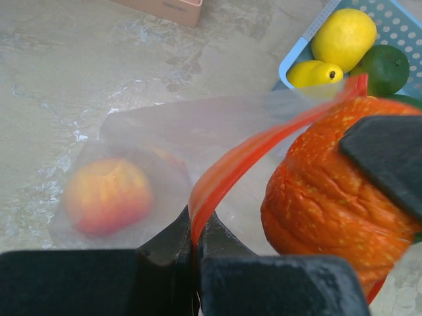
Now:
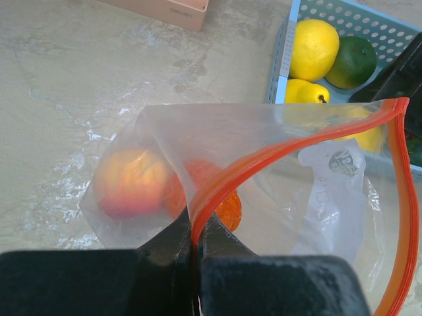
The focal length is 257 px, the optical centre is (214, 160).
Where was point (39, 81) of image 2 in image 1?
[24, 78]
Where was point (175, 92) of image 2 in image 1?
[168, 91]
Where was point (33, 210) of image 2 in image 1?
[16, 215]
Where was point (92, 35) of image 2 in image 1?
[81, 30]
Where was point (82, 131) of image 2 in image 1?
[68, 131]
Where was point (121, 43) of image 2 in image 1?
[112, 39]
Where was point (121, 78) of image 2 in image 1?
[111, 76]
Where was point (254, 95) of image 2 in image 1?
[251, 95]
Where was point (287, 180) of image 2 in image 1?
hidden
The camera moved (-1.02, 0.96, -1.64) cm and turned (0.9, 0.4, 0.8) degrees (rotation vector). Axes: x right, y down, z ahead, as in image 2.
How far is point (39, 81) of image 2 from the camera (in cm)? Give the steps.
In image 1: (24, 78)
Lens distortion: small
With the camera's turn undone = (24, 78) rotated by (-0.9, -0.4, -0.8) degrees = (21, 85)
Parallax in x = 21 - 39 = -18 px
Pixels from centre = 21 - 214 = -193 px
Depth = (focal length * move right - pixels from centre * move ahead) / parallax = (257 * (-1.02) - (-193) * (-1.64)) / (-18) = (-262.14 - 316.52) / (-18) = -578.66 / (-18) = 32.1 cm
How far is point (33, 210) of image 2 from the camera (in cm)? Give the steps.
In image 1: (16, 215)
Lens distortion: small
With the camera's turn undone = (16, 215) rotated by (-0.9, -0.4, -0.8) degrees = (13, 222)
Parallax in x = 13 - 33 = -20 px
Pixels from centre = 13 - 214 = -201 px
Depth = (focal length * move right - pixels from centre * move ahead) / parallax = (257 * (-1.02) - (-201) * (-1.64)) / (-20) = (-262.14 - 329.64) / (-20) = -591.78 / (-20) = 29.6 cm
